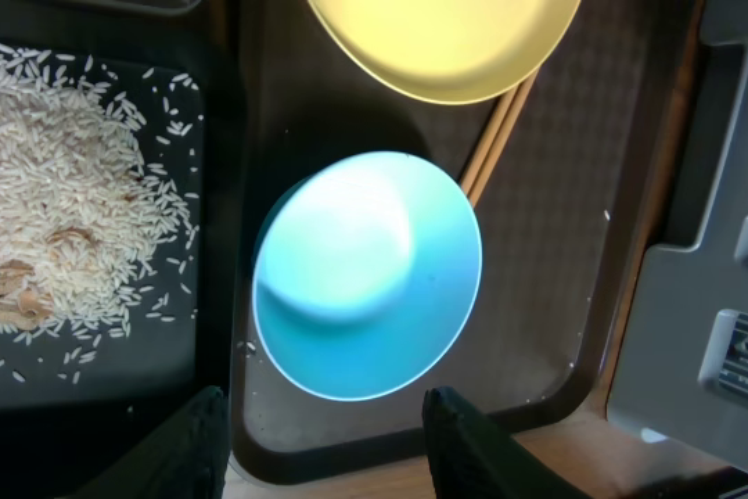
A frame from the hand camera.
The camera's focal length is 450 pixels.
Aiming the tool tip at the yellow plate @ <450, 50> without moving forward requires 7.0 centimetres right and 6.3 centimetres up.
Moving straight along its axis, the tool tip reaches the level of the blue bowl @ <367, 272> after 15.4 centimetres.
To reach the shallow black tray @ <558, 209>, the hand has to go right.
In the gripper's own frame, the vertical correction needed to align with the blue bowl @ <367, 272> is 5.1 centimetres down.
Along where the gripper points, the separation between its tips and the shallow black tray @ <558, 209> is 22.2 centimetres.
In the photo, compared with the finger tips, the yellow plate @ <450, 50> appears higher.
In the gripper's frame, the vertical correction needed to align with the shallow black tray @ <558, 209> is 3.9 centimetres down.
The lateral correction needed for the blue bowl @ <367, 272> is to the right.
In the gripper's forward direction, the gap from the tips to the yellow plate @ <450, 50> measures 19.7 centimetres.
